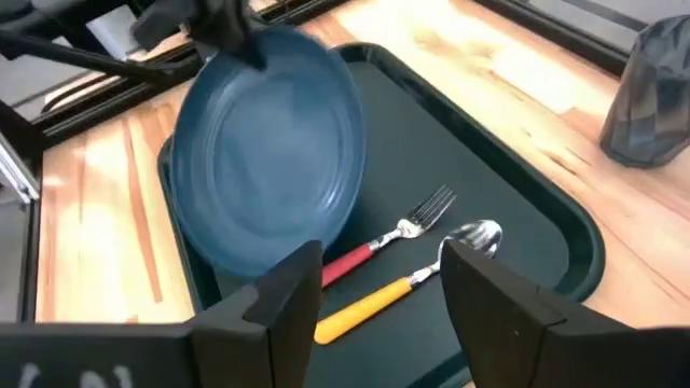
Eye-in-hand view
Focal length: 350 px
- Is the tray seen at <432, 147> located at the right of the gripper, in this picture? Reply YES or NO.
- YES
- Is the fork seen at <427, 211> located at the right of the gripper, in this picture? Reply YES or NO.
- YES
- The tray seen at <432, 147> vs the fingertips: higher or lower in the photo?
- higher
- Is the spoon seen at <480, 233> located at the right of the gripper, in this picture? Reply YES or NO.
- YES
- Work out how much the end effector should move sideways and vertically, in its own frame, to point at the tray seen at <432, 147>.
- 8.7cm right, 3.4cm down
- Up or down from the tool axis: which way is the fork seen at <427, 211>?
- down
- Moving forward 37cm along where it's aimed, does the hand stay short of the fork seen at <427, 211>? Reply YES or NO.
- NO
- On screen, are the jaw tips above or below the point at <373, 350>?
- above
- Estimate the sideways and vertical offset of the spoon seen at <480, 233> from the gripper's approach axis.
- 10.9cm right, 8.8cm down
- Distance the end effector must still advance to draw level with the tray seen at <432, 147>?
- 30.8cm
